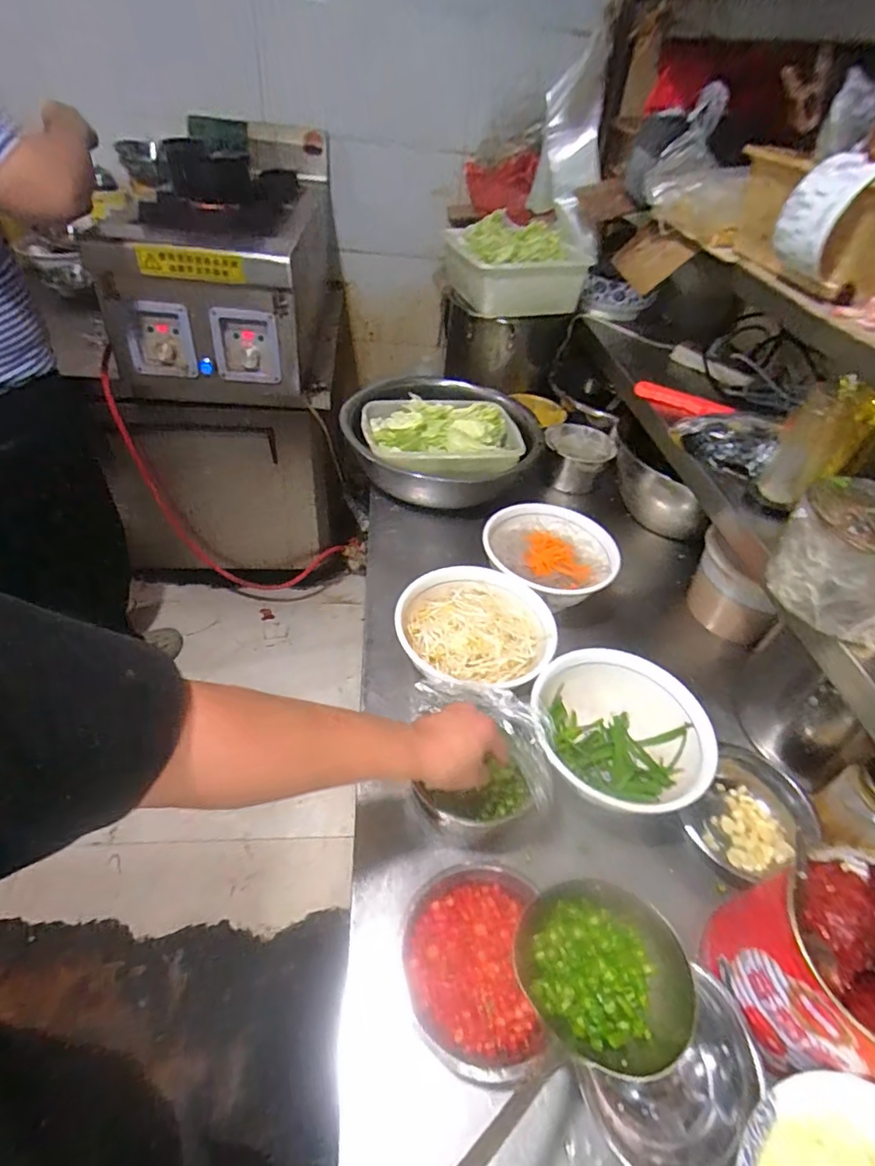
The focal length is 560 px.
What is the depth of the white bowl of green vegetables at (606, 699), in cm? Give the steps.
Edge pixels: (542, 731), (714, 731)
Real size: about 20.7 cm
Apparent size = 714 - 542 = 172 px
Depth = focal length * real size / apparent size = 560 * 20.7 / 172 = 67.4 cm
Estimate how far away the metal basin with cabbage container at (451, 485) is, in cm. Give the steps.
Edge pixels: (339, 417), (543, 447)
Real size: about 42.1 cm
Apparent size = sqrt((543 - 339)^2 + (447 - 417)^2) = 206 px
Depth = focal length * real size / apparent size = 560 * 42.1 / 206 = 114.4 cm
